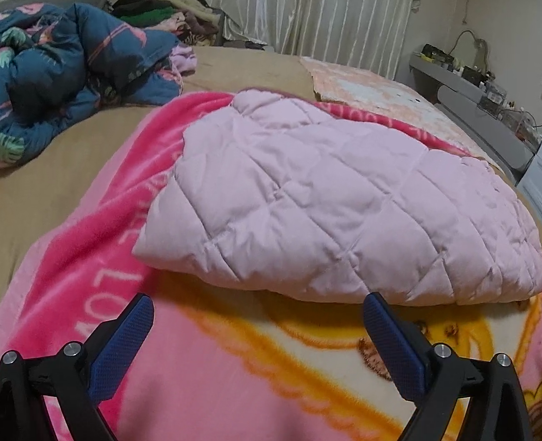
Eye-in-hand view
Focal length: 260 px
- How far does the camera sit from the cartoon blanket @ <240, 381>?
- Around 6.9 inches.
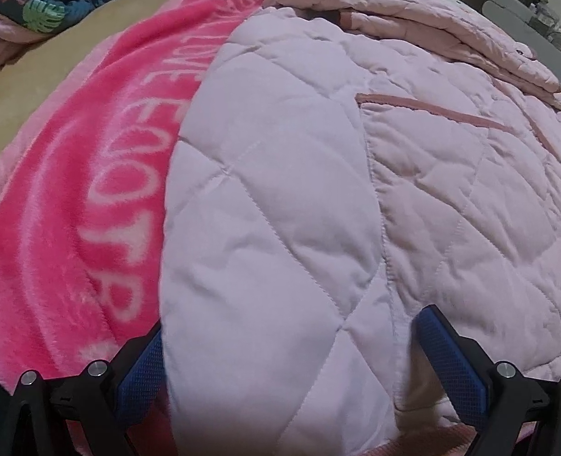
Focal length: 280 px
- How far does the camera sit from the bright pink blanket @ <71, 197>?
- Around 4.9 inches.
